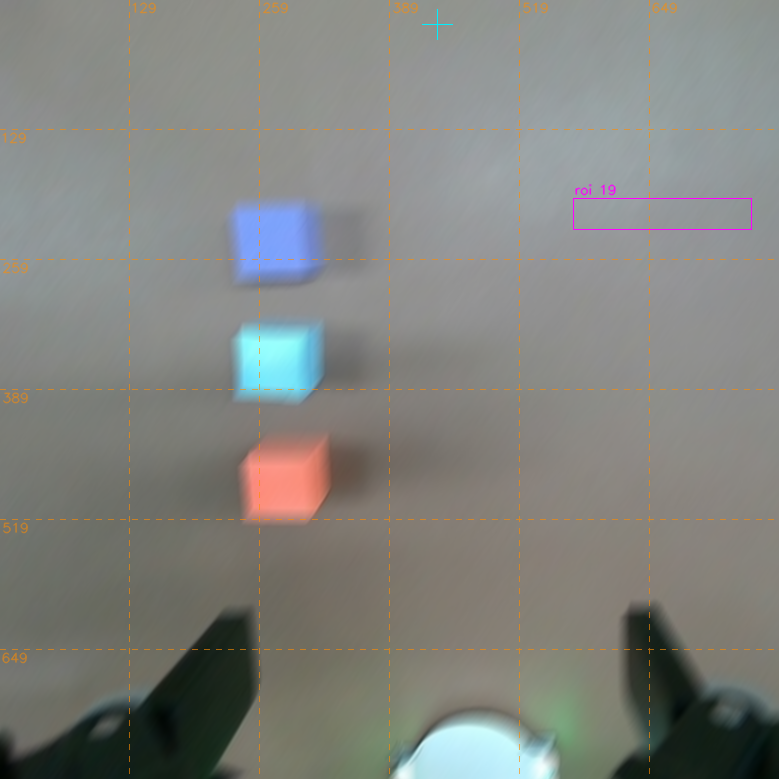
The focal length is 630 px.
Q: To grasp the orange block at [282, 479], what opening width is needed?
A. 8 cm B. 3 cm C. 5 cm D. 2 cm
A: A. 8 cm
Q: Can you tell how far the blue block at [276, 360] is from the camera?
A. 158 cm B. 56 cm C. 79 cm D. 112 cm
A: B. 56 cm
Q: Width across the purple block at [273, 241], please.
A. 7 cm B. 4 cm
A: A. 7 cm
